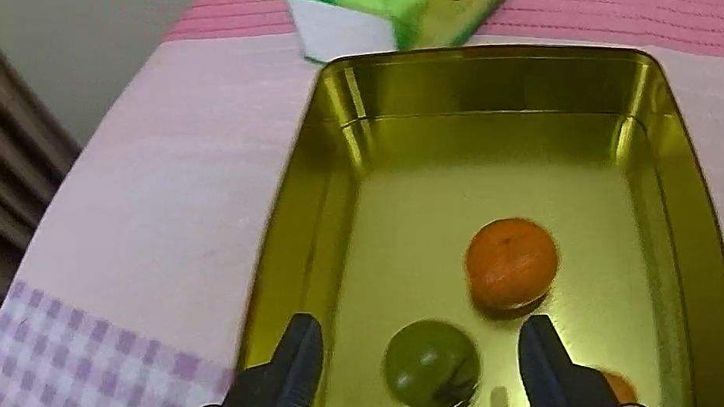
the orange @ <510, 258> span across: 3.7 cm
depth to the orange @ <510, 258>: 18.4 cm
